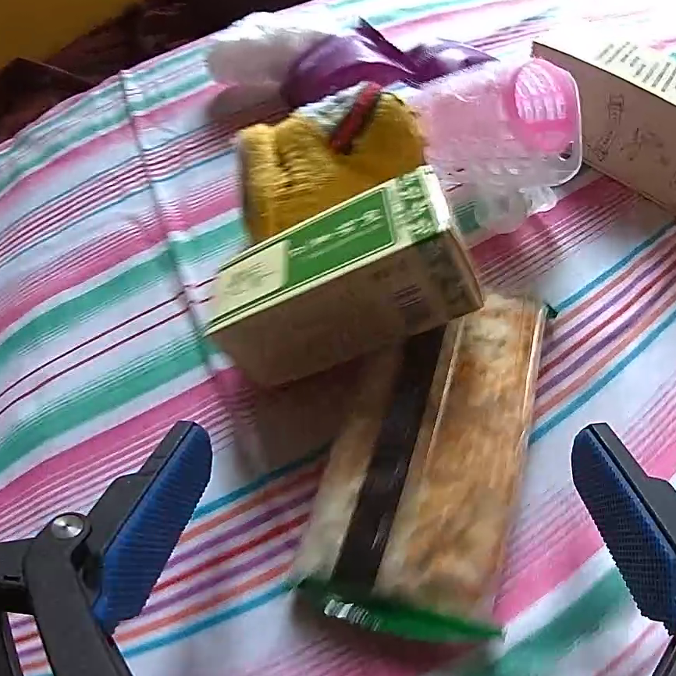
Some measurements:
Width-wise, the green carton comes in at four centimetres.
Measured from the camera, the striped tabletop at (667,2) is thirty-five centimetres away.
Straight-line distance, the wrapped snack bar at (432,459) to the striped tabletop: forty-eight centimetres.
